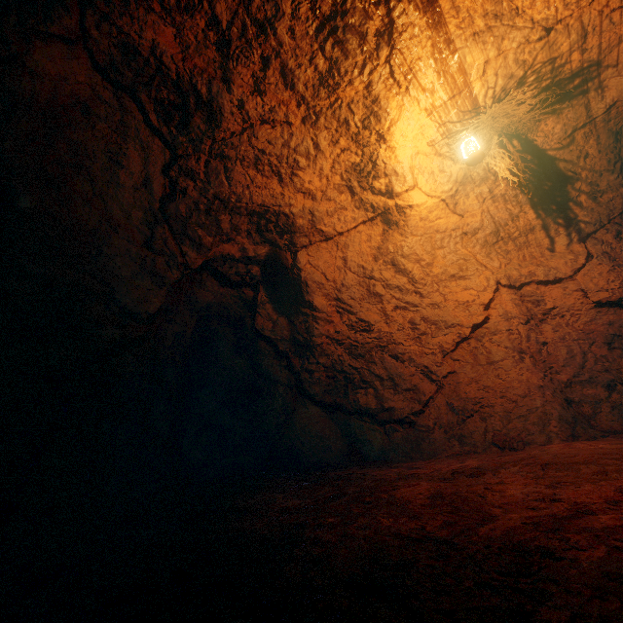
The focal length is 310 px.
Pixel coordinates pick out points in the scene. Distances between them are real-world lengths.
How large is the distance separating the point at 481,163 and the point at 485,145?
1.03 ft

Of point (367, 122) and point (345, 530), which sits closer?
point (345, 530)

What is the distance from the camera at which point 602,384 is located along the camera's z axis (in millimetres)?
4508

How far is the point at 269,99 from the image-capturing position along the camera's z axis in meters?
3.95

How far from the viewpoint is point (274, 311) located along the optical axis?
242 inches

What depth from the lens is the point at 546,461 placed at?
283cm

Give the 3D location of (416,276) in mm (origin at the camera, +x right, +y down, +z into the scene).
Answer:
(1940, -640, 5773)

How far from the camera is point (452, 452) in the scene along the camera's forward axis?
4359 millimetres

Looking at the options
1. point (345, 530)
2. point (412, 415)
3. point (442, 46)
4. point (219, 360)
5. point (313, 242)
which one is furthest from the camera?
point (219, 360)

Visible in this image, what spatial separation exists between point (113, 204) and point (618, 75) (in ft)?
24.1

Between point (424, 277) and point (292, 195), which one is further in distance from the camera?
point (424, 277)

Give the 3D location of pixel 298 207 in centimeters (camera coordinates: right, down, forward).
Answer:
(-22, -173, 521)

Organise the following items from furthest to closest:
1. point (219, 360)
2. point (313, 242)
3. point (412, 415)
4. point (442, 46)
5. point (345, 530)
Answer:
point (219, 360) > point (313, 242) > point (412, 415) > point (442, 46) > point (345, 530)

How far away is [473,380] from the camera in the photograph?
488 centimetres

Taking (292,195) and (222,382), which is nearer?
(292,195)

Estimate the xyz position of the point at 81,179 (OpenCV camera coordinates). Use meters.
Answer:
(-2.60, -1.49, 3.52)

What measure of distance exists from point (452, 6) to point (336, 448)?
6.32m

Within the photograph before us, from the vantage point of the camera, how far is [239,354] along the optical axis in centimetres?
621

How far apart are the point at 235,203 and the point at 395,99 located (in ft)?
8.68

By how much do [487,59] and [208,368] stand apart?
21.7 ft

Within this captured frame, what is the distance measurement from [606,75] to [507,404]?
16.8 feet

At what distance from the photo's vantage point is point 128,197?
12.9 feet

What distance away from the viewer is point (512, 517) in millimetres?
1803
